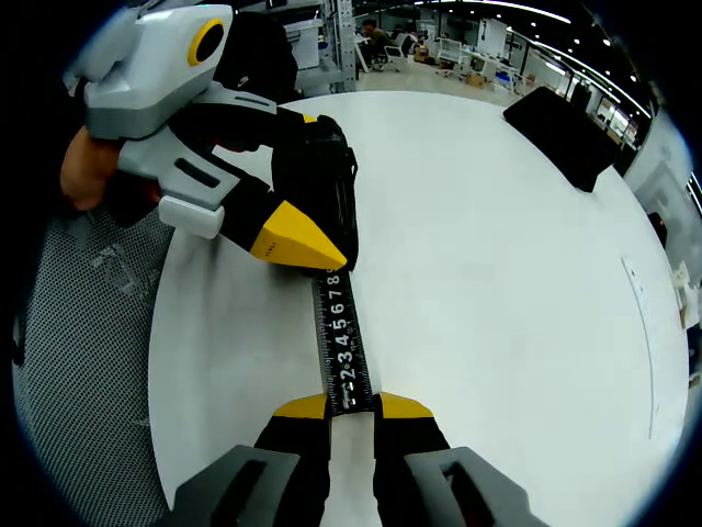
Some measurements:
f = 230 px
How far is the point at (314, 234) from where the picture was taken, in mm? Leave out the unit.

119

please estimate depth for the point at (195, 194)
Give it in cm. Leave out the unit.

8.7

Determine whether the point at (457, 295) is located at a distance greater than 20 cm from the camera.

no

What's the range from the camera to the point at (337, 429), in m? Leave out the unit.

0.121

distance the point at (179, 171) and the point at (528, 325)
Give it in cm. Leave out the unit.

24.3

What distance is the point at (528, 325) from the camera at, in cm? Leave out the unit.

13.7

